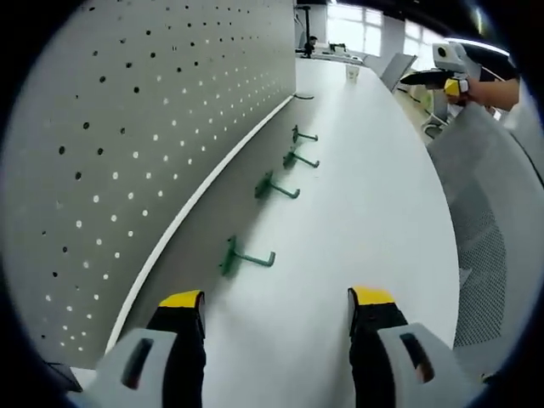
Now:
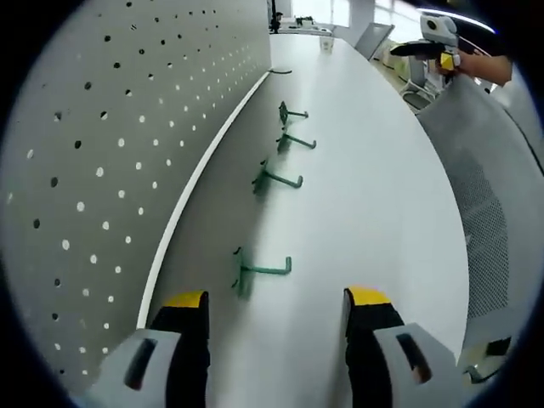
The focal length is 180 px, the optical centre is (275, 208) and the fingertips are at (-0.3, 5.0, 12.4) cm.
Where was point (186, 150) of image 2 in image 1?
[193, 168]
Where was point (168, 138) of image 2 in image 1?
[178, 155]
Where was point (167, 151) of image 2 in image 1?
[174, 167]
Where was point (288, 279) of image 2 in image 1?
[271, 270]
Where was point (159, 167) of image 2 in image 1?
[166, 179]
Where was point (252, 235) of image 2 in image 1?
[246, 230]
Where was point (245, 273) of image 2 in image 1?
[232, 258]
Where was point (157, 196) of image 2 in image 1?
[161, 203]
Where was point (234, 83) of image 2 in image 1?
[256, 104]
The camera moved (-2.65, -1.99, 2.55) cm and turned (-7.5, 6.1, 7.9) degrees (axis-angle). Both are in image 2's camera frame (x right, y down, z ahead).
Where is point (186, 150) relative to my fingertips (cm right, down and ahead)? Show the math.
Match in image 1: (193, 168)
Lens distortion: too large to triangulate
Depth by eye: about 16.5 cm
Right of the camera: about -9.2 cm
Down from the camera: about -6.0 cm
From the fingertips = (right, down, depth) - fingertips = (-9.2, -6.0, 16.5) - (-0.3, 5.0, 12.4) = (-8.9, -11.0, 4.1) cm
Between the fingers? no
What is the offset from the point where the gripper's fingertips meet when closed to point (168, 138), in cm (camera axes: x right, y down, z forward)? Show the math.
Match in image 1: (178, 155)
Lens distortion: too large to triangulate
Depth by eye: about 13.4 cm
Right of the camera: about -9.7 cm
Down from the camera: about -6.4 cm
From the fingertips = (right, down, depth) - fingertips = (-9.7, -6.4, 13.4) - (-0.3, 5.0, 12.4) = (-9.4, -11.4, 1.0) cm
Between the fingers? no
